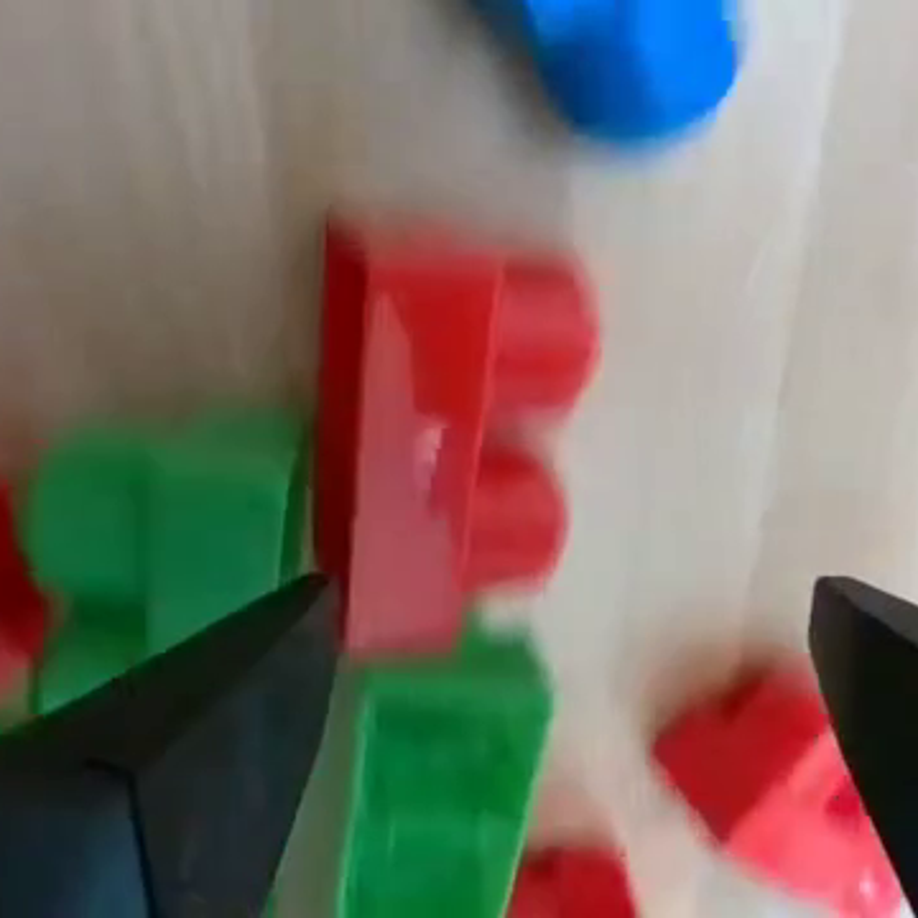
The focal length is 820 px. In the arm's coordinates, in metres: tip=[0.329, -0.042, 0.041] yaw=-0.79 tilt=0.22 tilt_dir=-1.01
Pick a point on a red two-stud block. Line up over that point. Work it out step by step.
Red two-stud block: pixel (414, 473)
Where the gripper would land: (537, 530)
Gap right in the picture ≈ -0.019 m
Gap up in the picture ≈ 0.013 m
Picture right, in the arm's axes = (cos(yaw), sin(yaw)) = (cos(-0.79), sin(-0.79)) = (0.704, -0.710)
Picture up, in the arm's axes = (-sin(yaw), cos(yaw)) = (0.710, 0.704)
Move = gap right × picture right + gap up × picture up = -0.019 × (0.704, -0.710) + 0.013 × (0.710, 0.704) = (-0.004, 0.023) m
Goal = tip + move = (0.329, -0.042) + (-0.004, 0.023) = (0.325, -0.019) m
Length of the move = √((-0.004)² + 0.023²) = 0.023 m
Lined up before the move (within 0.02 m)? 0.023 ≥ 0.02, so no
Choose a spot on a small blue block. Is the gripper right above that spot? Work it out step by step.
Small blue block: pixel (633, 62)
Where the gripper would land: (537, 530)
Gap right in the picture ≈ 0.010 m
Gap up in the picture ≈ 0.066 m
Picture right, in the arm's axes = (cos(yaw), sin(yaw)) = (cos(-0.79), sin(-0.79)) = (0.704, -0.710)
Picture up, in the arm's axes = (-sin(yaw), cos(yaw)) = (0.710, 0.704)
Move = gap right × picture right + gap up × picture up = 0.010 × (0.704, -0.710) + 0.066 × (0.710, 0.704) = (0.054, 0.039) m
Goal = tip + move = (0.329, -0.042) + (0.054, 0.039) = (0.383, -0.003) m
Length of the move = √(0.054² + 0.039²) = 0.067 m
Lined up (within 0.02 m)? 0.067 ≥ 0.02, so no
